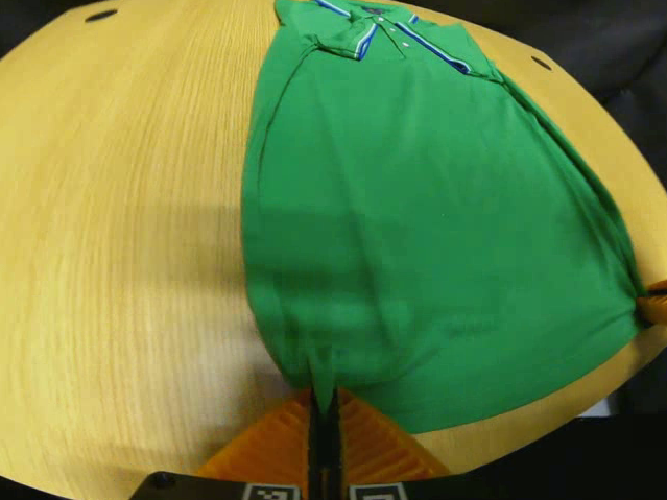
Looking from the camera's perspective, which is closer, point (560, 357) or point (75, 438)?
point (75, 438)

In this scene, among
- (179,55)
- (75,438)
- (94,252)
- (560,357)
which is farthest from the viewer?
(179,55)

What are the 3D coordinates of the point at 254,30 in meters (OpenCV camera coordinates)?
(-0.083, -0.267, 0.277)

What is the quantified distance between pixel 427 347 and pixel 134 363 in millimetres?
138

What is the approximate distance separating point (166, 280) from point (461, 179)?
0.636 ft

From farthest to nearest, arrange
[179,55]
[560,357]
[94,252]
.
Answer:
1. [179,55]
2. [560,357]
3. [94,252]

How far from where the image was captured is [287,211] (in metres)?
0.171

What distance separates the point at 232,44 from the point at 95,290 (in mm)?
278

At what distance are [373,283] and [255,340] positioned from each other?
0.064 meters

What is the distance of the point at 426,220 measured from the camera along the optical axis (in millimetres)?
188

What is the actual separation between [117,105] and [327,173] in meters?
0.173

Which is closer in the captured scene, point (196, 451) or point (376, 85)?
point (196, 451)

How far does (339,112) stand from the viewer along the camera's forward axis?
0.719 feet

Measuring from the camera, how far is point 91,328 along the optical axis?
0.121m

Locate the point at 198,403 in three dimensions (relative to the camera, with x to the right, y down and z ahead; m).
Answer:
(-0.057, 0.074, 0.120)

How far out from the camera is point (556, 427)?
0.147 metres

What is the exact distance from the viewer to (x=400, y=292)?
0.530 ft

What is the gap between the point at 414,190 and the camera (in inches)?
7.74

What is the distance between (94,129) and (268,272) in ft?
0.573

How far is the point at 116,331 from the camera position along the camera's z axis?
12.4cm

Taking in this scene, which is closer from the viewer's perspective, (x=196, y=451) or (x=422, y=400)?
(x=196, y=451)

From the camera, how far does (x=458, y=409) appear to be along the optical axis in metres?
0.142

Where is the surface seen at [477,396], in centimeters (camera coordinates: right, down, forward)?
(7.5, 8.5, 14.6)
